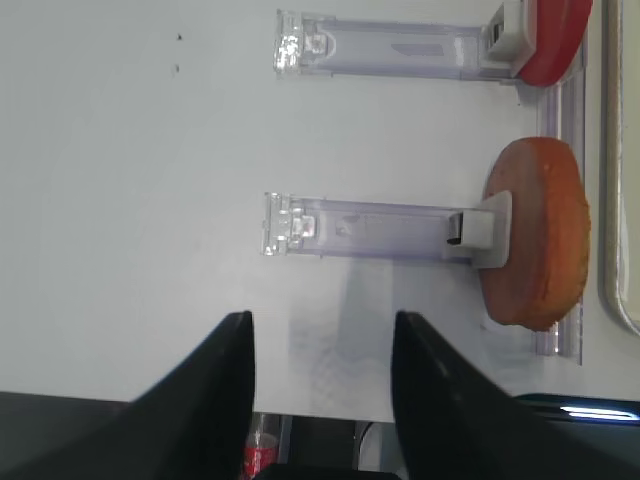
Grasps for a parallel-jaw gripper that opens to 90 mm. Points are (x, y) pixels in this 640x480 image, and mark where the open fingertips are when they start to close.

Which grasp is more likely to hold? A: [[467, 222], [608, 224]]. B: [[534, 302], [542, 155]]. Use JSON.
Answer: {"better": "A", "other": "too_narrow"}

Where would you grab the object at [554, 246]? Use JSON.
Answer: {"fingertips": [[465, 188], [611, 203]]}

